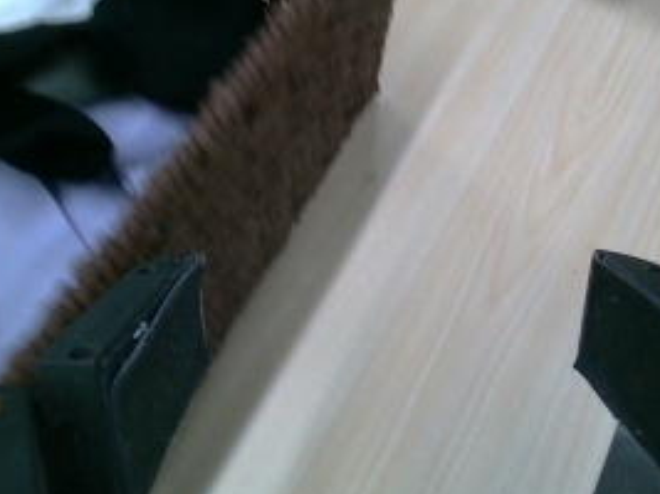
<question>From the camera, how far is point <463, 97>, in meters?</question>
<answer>0.288 meters.</answer>
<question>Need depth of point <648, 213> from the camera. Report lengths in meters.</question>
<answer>0.273 meters.</answer>
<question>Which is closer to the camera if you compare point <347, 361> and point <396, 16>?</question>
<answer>Point <347, 361>.</answer>
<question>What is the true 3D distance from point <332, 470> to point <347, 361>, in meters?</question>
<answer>0.044 meters.</answer>
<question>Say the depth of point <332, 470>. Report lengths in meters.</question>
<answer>0.215 meters.</answer>
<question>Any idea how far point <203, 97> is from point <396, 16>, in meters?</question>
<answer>0.138 meters.</answer>
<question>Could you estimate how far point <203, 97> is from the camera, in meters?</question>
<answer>0.225 meters.</answer>
